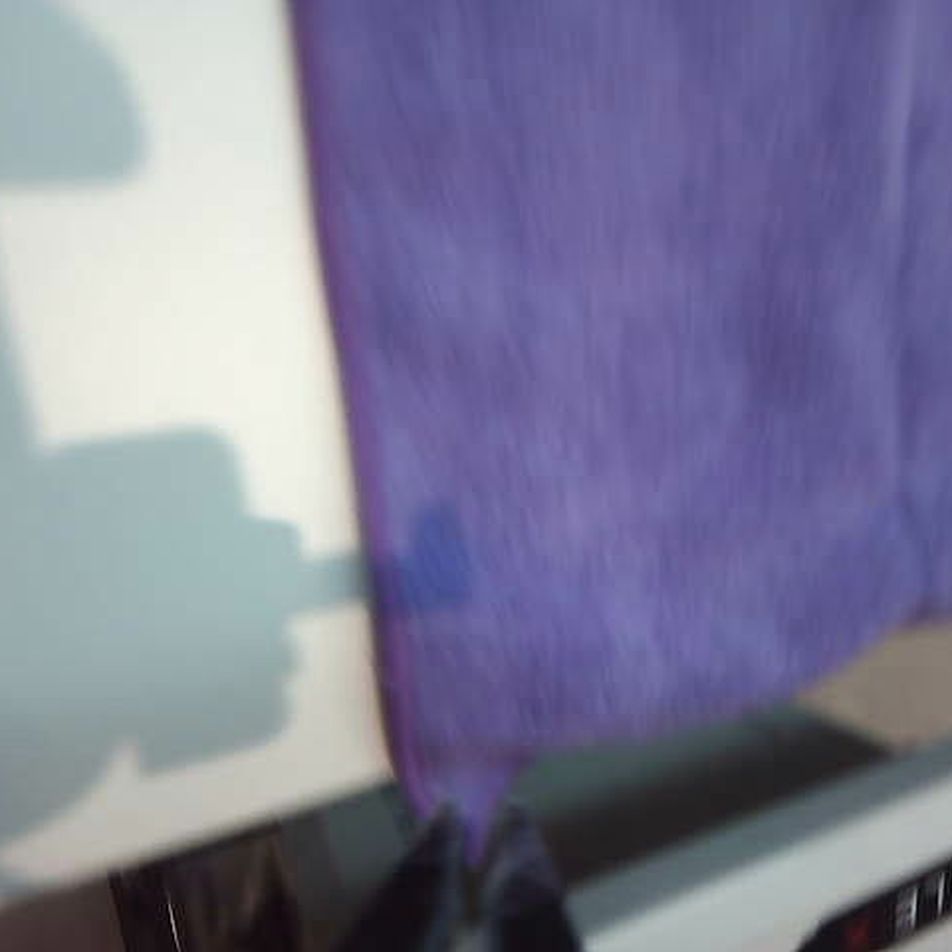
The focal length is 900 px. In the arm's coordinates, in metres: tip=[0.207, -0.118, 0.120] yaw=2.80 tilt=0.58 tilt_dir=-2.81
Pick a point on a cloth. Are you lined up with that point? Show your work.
Cloth: at (750, 338)
Spot straight below the gripper: (299, 595)
Offset right in the image ≈ 0.107 m
Offset up in the image ≈ 0.053 m
Image right, in the arm's axes = (cos(yaw), sin(yaw)) = (cos(2.80), sin(2.80)) = (-0.942, 0.335)
Image up, in the arm's axes = (-sin(yaw), cos(yaw)) = (-0.335, -0.942)
Move = offset right × image right + offset up × image up = 0.107 × (-0.942, 0.335) + 0.053 × (-0.335, -0.942) = (-0.119, -0.014) m
Target = tip + move = (0.207, -0.118) + (-0.119, -0.014) = (0.088, -0.132) m
Distance to move = √((-0.119)² + (-0.014)²) = 0.120 m
Lined up (within 0.02 m)? 0.120 ≥ 0.02, so no
